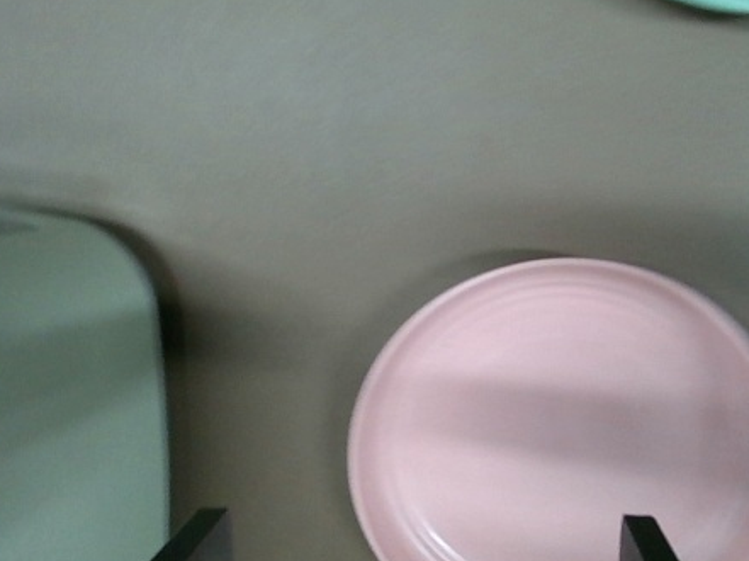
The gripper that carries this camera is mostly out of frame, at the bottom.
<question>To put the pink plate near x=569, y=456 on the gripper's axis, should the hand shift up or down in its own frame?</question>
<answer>down</answer>
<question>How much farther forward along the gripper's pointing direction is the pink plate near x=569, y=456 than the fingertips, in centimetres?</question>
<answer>15.5 centimetres</answer>
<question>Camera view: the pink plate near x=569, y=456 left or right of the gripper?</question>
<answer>right</answer>
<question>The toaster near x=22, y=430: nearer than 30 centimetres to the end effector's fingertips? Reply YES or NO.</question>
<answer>YES</answer>
